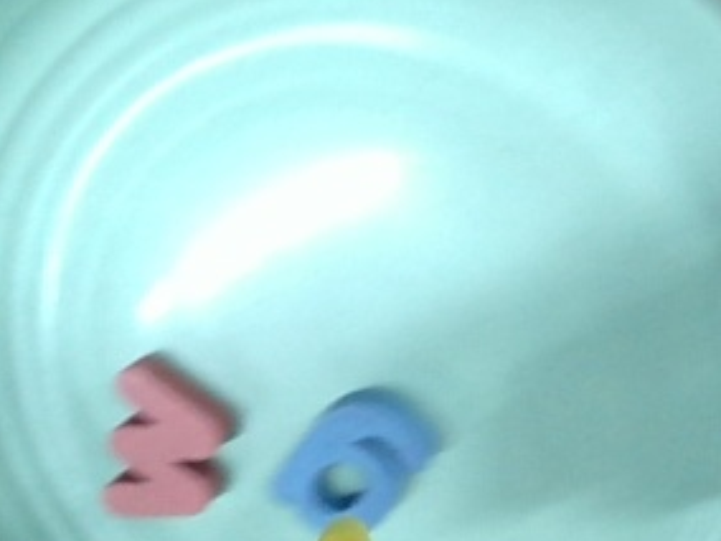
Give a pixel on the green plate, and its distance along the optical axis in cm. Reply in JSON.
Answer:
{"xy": [392, 82], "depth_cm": 18.8}

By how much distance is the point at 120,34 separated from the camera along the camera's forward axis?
19.5cm

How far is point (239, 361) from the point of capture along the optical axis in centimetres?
21.0

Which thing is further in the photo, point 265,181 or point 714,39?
point 265,181

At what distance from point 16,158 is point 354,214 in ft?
0.23

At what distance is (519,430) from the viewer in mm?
199

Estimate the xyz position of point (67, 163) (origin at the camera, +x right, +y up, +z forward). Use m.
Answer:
(-0.059, 0.021, 0.206)

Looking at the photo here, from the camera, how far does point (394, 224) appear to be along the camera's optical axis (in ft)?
0.64

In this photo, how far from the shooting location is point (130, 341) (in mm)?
214

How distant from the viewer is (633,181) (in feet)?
0.59

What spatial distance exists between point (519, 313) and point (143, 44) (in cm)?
8.9

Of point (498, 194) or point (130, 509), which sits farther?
point (130, 509)

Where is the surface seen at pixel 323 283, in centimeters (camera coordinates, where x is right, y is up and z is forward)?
(-0.7, -0.3, 20.2)

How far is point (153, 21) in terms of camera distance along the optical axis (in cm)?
19.3

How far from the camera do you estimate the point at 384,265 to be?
19.8 cm

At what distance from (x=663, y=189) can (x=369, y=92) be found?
0.06 metres

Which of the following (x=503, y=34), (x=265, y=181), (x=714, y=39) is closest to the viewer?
(x=714, y=39)
